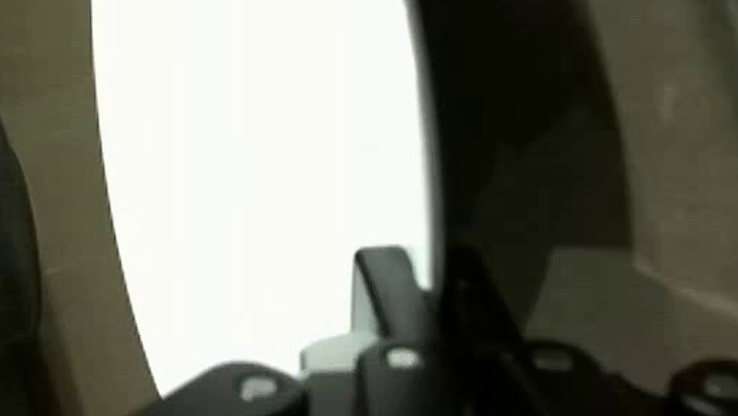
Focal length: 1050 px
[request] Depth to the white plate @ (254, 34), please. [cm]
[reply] It's 23.1 cm away.
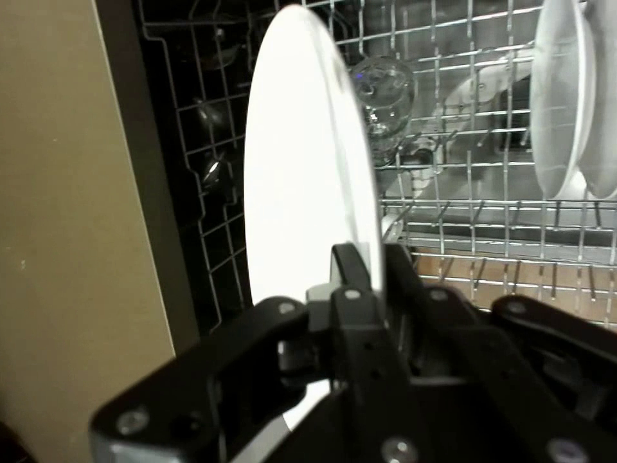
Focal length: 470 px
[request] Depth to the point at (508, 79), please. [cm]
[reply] It's 56.7 cm away.
